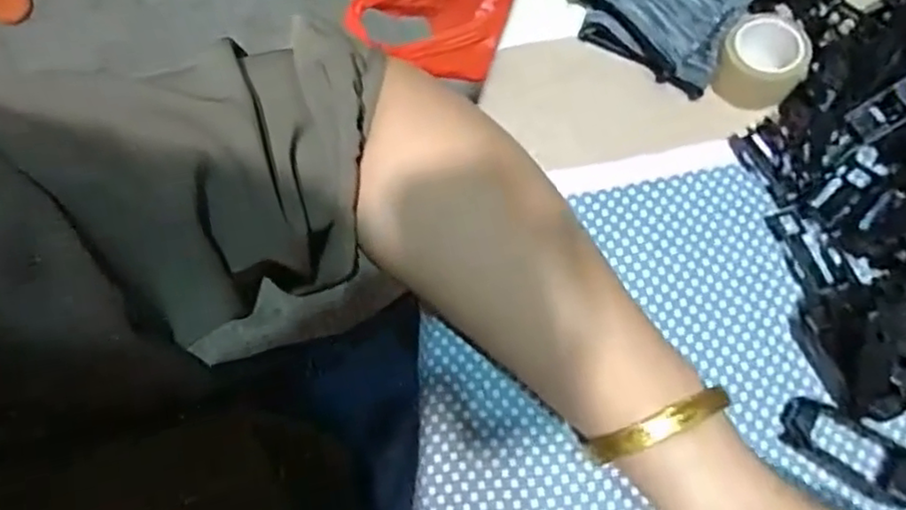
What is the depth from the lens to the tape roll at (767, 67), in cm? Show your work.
Opposite edges: (717, 62), (810, 62)
Physical span across the view ≈ 4.4 cm
Span in the image = 810 − 717 = 93 px
Focal length ≈ 670 px
Distance = focal length × physical span ÷ span in the image = 670 × 4.4 ÷ 93 = 31.7 cm
